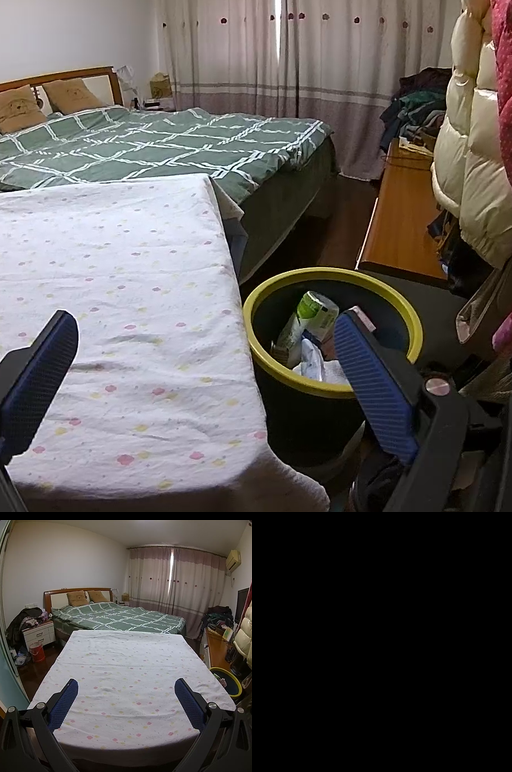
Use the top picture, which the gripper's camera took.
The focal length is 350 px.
How far off is the wooden desk at [400, 215] from whoever took this picture?
A) 500 millimeters
B) 1019 millimeters
=> B)
Out of the green-and-white bottle at [307, 316] and the spot at pixel [250, 407], which one is the farther away?
A) the spot at pixel [250, 407]
B) the green-and-white bottle at [307, 316]
=> B)
distance from the wooden desk at [400, 215] to the spot at pixel [348, 77]?
A) 1094 millimeters
B) 2257 millimeters
=> B)
Distance, the green-and-white bottle at [307, 316] to the cloth-covered table at [50, 260]?
A) 158 millimeters
B) 242 millimeters
C) 372 millimeters
=> C)
is the cloth-covered table at [50, 260] more distant from the lens than the spot at pixel [380, 409]
A) No
B) Yes
=> B)
Is it the spot at pixel [314, 235] or the spot at pixel [234, 111] that's closer to the camera?
A) the spot at pixel [234, 111]
B) the spot at pixel [314, 235]
=> B)
